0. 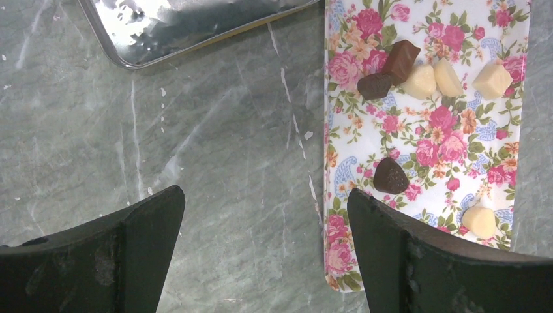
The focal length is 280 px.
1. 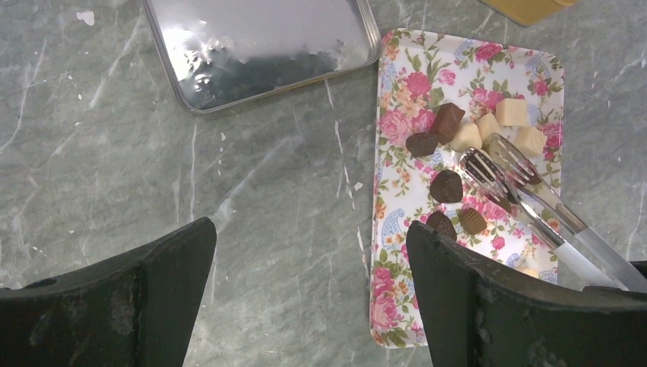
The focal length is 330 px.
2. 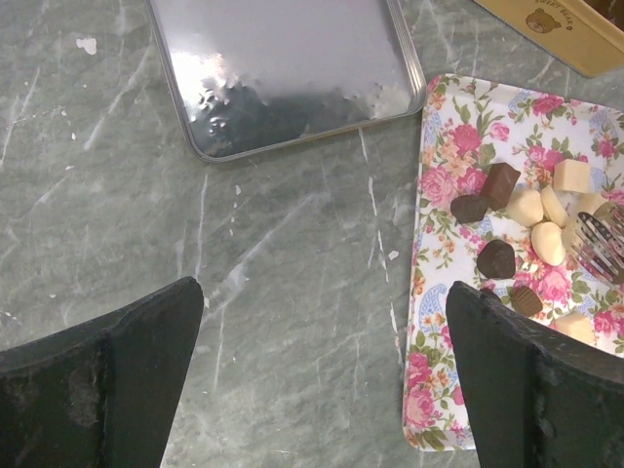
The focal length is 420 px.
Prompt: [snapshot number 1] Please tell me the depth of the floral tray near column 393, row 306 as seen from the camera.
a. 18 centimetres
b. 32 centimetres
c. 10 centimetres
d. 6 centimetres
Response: b

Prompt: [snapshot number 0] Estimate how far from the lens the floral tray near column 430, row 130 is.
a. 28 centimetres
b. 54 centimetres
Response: a

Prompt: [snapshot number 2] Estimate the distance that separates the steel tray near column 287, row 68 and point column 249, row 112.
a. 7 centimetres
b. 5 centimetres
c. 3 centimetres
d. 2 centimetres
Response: b

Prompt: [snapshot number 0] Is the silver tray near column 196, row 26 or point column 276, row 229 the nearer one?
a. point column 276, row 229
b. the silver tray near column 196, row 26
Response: b

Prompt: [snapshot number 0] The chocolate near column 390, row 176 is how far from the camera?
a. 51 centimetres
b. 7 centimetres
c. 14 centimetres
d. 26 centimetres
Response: d

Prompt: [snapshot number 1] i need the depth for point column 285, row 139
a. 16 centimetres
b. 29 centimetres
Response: b

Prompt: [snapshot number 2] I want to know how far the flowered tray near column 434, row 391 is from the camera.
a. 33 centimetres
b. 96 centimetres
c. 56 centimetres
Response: a

